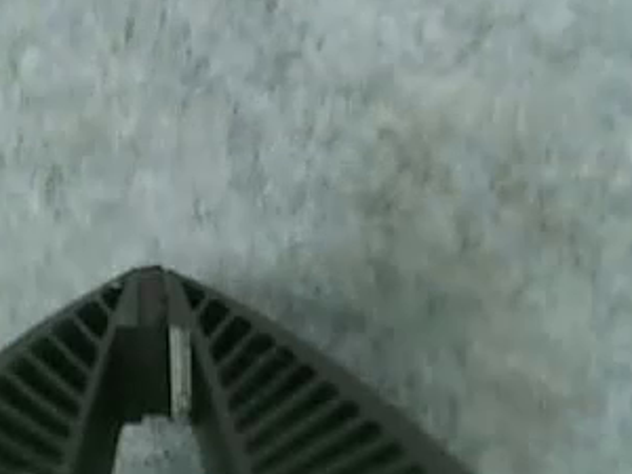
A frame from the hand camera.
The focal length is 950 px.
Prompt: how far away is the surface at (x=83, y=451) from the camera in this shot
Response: The depth is 99 mm.

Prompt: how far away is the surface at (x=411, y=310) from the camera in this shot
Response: The depth is 199 mm.

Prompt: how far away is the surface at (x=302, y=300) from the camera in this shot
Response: The depth is 196 mm.

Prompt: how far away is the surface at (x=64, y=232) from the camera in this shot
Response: The depth is 191 mm.

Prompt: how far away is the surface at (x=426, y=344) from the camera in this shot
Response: The depth is 197 mm.

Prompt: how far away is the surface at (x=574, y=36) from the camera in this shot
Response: The depth is 239 mm.

